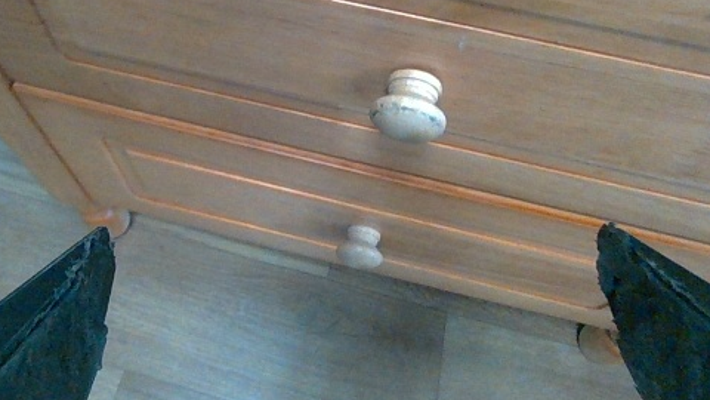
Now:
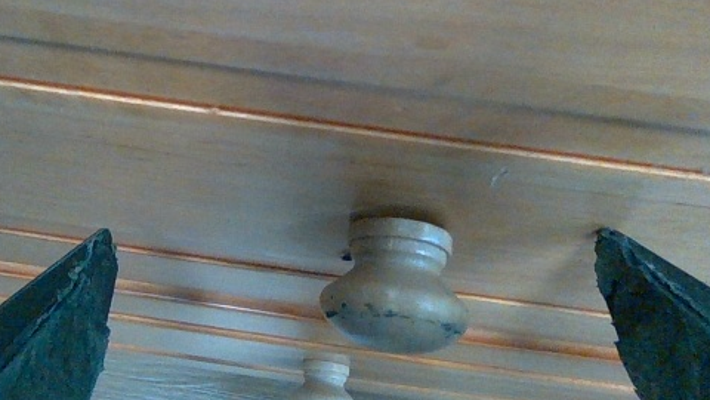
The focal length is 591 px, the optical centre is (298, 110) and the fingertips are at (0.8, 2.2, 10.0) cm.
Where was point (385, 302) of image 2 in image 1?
[402, 102]
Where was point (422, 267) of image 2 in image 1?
[425, 95]
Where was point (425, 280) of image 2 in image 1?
[422, 97]
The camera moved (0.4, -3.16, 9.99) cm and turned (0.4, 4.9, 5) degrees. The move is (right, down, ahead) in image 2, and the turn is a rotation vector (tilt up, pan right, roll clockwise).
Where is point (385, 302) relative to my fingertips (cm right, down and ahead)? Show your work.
Same point in image 1: (402, 102)
Lens distortion: small
Corrected for the turn = (402, 102) rotated by (-0.4, -4.9, -5) degrees = (350, 99)
Parallax in y = 99 - 302 = -203 px
Pixels from centre = 99 - 110 = -11 px
Depth = (focal length × move down - pixels from centre × move ahead) / parallax = (591 × (-3.16) - (-11) × 9.99) / (-203) = (-1867.56 - (-109.89)) / (-203) = -1757.67 / (-203) = 8.7 cm
Right of the camera = (x - centre x) × depth / focal length = (385 - 298) × 8.7 / 591 = 1.3 cm
Down from the camera = (y - centre y) × depth / focal length = (302 - 110) × 8.7 / 591 = 2.8 cm
From the fingertips = (right, down, depth) - fingertips = (1.3, 2.8, 8.7) - (0.8, 2.2, 10.0) = (0.5, 0.6, -1.3) cm
Would the fingertips close on that exact spot? yes
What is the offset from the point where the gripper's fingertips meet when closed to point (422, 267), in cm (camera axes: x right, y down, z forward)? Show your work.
Same point in image 1: (425, 95)
Lens distortion: small
Corrected for the turn = (425, 95) rotated by (-0.4, -4.9, -5) degrees = (371, 91)
Parallax in y = 91 - 267 = -176 px
Pixels from centre = 91 - 110 = -19 px
Depth = (focal length × move down - pixels from centre × move ahead) / parallax = (591 × (-3.16) - (-19) × 9.99) / (-176) = (-1867.56 - (-189.81)) / (-176) = -1677.75 / (-176) = 9.5 cm
Right of the camera = (x - centre x) × depth / focal length = (422 - 298) × 9.5 / 591 = 2.0 cm
Down from the camera = (y - centre y) × depth / focal length = (267 - 110) × 9.5 / 591 = 2.5 cm
From the fingertips = (right, down, depth) - fingertips = (2.0, 2.5, 9.5) - (0.8, 2.2, 10.0) = (1.2, 0.3, -0.5) cm
Would the fingertips close on that exact spot? yes
